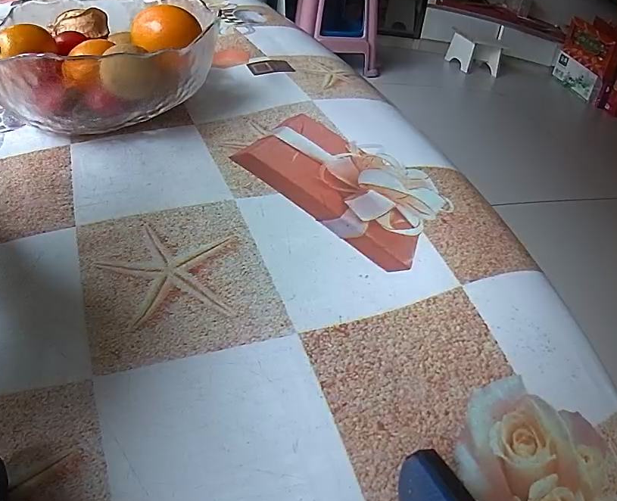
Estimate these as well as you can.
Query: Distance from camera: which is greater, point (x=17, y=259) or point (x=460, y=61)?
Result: point (x=460, y=61)
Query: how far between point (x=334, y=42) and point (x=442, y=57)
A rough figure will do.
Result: 898 millimetres
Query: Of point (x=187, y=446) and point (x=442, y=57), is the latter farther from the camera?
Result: yes
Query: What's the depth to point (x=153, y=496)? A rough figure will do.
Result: 97 millimetres
